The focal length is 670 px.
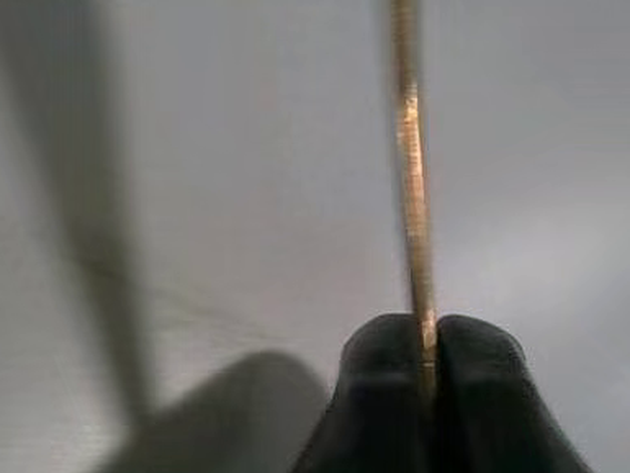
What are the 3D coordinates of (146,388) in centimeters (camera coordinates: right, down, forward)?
(-2.2, 2.0, 8.8)

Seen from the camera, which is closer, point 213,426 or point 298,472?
point 298,472

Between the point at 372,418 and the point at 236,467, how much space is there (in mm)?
32

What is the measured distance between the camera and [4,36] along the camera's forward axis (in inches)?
3.67

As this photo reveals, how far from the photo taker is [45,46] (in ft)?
0.316

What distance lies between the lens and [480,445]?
6.4 centimetres

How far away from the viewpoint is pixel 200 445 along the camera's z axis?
8.9cm

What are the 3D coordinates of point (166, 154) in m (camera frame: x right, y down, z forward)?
(-0.022, -0.012, 0.103)

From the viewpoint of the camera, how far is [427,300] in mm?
91

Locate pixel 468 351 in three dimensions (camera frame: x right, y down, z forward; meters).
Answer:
(0.018, 0.014, 0.078)

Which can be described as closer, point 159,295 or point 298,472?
point 298,472

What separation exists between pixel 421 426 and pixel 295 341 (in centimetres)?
4.0

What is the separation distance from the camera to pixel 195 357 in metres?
0.094

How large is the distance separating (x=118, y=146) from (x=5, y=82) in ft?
0.052

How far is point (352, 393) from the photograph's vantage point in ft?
0.234

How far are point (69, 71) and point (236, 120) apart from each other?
0.026 meters

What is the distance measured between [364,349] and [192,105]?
0.169 feet

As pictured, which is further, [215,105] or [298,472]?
[215,105]

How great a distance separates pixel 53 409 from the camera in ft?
0.263

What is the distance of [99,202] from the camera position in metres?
0.094
